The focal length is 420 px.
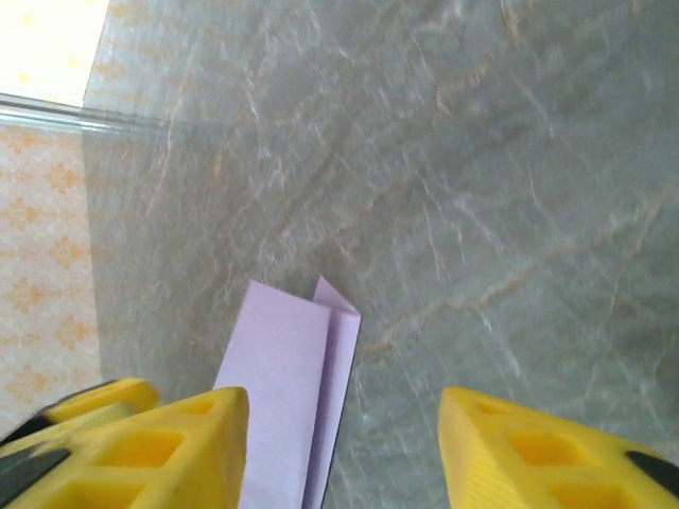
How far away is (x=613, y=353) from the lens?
107mm

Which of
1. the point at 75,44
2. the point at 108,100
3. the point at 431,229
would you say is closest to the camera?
the point at 431,229

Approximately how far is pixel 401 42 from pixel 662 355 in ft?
0.437

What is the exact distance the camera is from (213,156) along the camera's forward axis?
11.76 inches

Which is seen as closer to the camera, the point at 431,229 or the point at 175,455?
the point at 175,455

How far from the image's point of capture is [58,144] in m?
0.771

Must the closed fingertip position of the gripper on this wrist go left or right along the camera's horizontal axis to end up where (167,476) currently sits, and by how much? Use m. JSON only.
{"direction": "left", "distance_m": 0.025}

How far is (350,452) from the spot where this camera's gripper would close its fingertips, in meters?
0.113

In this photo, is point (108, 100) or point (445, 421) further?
point (108, 100)

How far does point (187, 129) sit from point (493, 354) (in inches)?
11.90

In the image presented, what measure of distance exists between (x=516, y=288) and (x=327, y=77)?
5.13 inches

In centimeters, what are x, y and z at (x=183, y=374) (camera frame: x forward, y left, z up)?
(36.4, 14.2, -10.9)

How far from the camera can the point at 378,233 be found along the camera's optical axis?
172 millimetres

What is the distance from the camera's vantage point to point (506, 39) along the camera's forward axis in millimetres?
127

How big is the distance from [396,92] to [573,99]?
0.068 metres

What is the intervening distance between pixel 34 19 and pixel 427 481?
0.763 m

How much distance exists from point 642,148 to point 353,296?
4.63 inches

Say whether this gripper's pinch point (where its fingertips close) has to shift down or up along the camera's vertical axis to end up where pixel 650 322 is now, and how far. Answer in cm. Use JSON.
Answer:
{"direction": "up", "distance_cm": 1.8}

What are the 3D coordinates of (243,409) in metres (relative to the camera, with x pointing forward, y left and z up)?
(0.090, 0.022, -0.035)

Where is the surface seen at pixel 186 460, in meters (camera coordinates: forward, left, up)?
(0.062, 0.024, -0.032)

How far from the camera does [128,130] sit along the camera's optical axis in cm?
48.6

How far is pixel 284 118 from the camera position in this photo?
22.4 cm

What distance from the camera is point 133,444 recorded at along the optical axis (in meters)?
0.071

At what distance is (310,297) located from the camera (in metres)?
0.211

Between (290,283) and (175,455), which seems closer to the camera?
(175,455)

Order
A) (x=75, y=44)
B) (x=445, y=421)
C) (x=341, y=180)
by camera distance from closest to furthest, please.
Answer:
(x=445, y=421)
(x=341, y=180)
(x=75, y=44)

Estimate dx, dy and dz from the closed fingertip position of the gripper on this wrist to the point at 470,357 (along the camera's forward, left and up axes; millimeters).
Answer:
(47, -42, -1)
